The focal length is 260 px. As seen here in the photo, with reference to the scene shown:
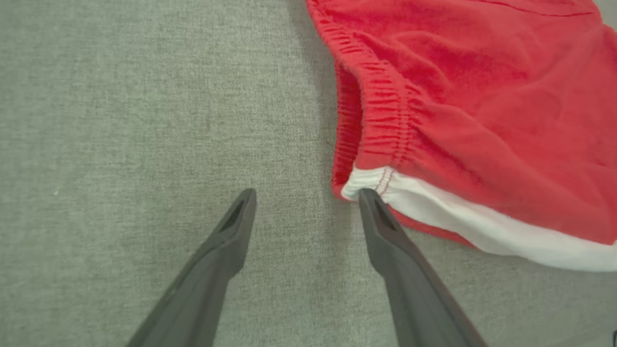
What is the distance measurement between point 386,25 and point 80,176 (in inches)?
5.81

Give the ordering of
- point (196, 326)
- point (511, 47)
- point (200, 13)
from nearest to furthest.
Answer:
point (196, 326) < point (200, 13) < point (511, 47)

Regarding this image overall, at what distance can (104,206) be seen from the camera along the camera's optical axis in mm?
96

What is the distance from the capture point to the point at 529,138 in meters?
0.141

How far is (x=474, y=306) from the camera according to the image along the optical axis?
0.406ft

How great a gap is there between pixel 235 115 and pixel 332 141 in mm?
44

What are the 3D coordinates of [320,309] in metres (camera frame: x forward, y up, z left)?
(0.107, -0.056, -0.005)

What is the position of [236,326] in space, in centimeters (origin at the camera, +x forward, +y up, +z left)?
(10.0, -5.9, 2.8)

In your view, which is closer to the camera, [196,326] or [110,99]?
[196,326]

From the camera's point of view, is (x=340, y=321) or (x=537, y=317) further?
(x=537, y=317)

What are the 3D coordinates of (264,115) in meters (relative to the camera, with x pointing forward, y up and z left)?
(0.112, 0.025, 0.019)

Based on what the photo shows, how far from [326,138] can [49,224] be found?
113 mm

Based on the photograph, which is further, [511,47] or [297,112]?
[511,47]

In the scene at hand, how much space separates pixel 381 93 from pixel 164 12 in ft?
0.341

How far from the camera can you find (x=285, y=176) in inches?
4.33

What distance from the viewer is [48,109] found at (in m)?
0.097

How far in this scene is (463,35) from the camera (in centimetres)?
12.9

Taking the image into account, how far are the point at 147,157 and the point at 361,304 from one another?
107 millimetres

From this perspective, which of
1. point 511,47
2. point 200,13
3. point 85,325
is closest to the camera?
point 85,325

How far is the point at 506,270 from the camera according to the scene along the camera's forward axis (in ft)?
0.425

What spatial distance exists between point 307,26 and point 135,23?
7.8 cm

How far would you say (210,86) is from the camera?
110 mm

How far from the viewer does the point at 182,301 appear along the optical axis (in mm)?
60
